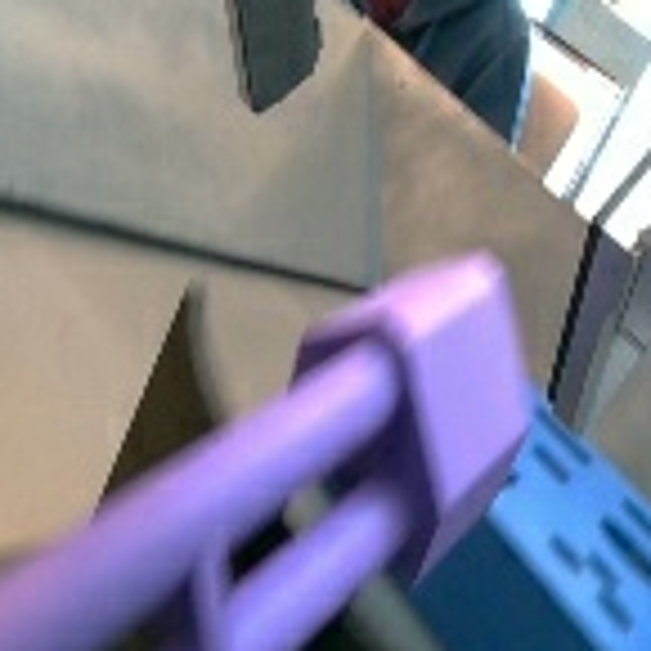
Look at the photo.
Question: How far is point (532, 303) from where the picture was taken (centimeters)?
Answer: about 58.2 centimeters

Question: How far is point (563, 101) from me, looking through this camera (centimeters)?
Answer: about 124.1 centimeters

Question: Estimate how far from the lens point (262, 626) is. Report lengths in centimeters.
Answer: about 14.2 centimeters

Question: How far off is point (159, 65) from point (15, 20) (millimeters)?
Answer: about 95 millimeters

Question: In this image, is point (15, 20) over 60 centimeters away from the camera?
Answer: no

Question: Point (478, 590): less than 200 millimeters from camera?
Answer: no

